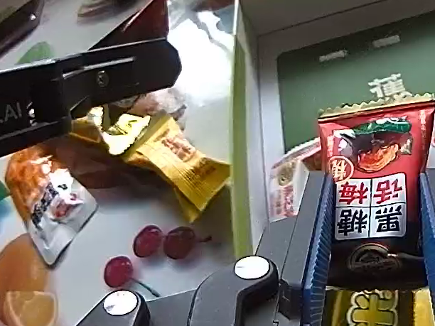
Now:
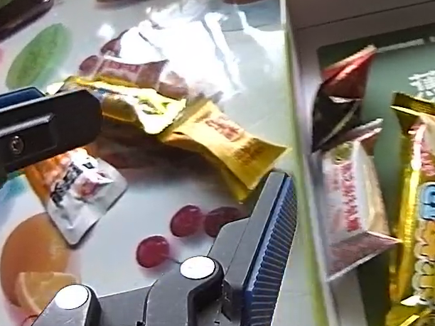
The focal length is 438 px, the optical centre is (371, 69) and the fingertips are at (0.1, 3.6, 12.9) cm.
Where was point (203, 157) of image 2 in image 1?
[159, 178]
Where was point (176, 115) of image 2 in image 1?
[139, 134]
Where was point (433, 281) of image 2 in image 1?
[368, 315]
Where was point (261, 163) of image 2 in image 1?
[211, 184]
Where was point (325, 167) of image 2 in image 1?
[272, 188]
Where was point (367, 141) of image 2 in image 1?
[312, 158]
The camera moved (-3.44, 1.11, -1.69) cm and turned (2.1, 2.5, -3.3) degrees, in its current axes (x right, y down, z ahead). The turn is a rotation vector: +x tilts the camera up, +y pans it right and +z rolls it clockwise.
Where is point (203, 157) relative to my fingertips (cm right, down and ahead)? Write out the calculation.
In image 1: (159, 178)
Lens distortion: too large to triangulate
Estimated depth ≈ 23.1 cm
Right of the camera ≈ -9.5 cm
Down from the camera ≈ 5.0 cm
Offset = (right, down, depth) - fingertips = (-9.5, 5.0, 23.1) - (0.1, 3.6, 12.9) = (-9.6, 1.4, 10.2) cm
If I closed now, would that point be between the fingertips? no
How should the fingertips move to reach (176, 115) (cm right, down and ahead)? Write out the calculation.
In image 1: (139, 134)
Lens distortion: too large to triangulate
Estimated depth ≈ 24.3 cm
Right of the camera ≈ -11.7 cm
Down from the camera ≈ 2.8 cm
Offset = (right, down, depth) - fingertips = (-11.7, 2.8, 24.3) - (0.1, 3.6, 12.9) = (-11.8, -0.8, 11.4) cm
If I closed now, would that point be between the fingertips? no
